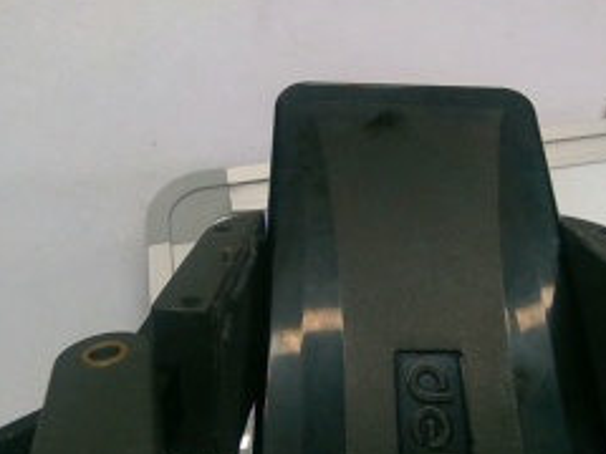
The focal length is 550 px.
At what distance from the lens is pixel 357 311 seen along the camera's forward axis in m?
0.080

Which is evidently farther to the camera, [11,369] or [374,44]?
[374,44]

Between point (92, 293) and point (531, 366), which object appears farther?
point (92, 293)

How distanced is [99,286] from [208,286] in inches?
4.10

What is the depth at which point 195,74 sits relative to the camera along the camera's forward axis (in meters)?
0.221

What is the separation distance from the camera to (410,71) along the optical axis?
222mm

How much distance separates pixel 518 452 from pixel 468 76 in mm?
181

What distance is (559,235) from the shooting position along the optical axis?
0.088 metres

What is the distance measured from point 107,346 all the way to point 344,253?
0.118 ft

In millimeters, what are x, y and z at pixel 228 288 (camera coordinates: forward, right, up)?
(76, -10, -9)

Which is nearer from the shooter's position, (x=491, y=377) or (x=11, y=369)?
(x=491, y=377)

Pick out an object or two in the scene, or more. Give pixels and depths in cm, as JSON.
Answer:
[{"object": "black eraser", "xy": [407, 296], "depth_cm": 8.1}]

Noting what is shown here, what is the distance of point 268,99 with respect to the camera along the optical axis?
8.39 inches

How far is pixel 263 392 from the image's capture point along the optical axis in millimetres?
78

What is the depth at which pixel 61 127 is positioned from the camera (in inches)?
8.08

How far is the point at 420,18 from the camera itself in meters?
0.242

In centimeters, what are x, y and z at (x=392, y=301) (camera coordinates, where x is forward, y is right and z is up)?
(8.1, 1.3, -1.1)

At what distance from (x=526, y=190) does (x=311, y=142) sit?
38mm
